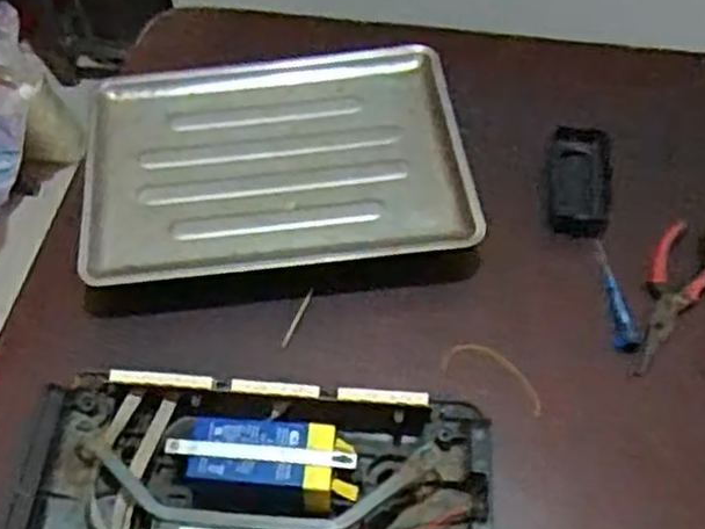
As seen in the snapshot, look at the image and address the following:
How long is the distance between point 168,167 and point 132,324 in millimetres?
150

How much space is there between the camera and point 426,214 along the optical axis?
2.455 feet

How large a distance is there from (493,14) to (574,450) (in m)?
1.19

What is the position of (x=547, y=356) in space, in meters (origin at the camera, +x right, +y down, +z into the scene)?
(0.157, 0.074, 0.701)

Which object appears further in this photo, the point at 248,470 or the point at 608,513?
the point at 608,513

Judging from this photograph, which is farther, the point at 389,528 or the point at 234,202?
the point at 234,202

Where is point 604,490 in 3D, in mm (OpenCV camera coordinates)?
(186, 167, 648)

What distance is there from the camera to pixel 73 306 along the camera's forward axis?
0.73m

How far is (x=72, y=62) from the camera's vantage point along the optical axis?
6.542ft

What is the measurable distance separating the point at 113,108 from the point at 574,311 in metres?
0.47

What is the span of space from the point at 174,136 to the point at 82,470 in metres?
0.34

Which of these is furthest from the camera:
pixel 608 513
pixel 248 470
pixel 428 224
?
pixel 428 224

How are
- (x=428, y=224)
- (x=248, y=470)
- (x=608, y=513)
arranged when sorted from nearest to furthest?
(x=248, y=470) → (x=608, y=513) → (x=428, y=224)

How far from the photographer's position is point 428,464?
0.58 m

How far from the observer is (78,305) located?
737 mm

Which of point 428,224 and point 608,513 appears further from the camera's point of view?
point 428,224

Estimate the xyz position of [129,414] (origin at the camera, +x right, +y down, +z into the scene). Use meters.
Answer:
(-0.168, 0.113, 0.632)

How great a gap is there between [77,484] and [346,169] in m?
0.36

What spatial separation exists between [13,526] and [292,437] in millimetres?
198

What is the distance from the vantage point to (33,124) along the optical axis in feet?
5.48

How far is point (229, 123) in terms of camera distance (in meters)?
0.82

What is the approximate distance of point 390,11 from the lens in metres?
1.54

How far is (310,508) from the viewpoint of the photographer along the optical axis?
1.978 feet
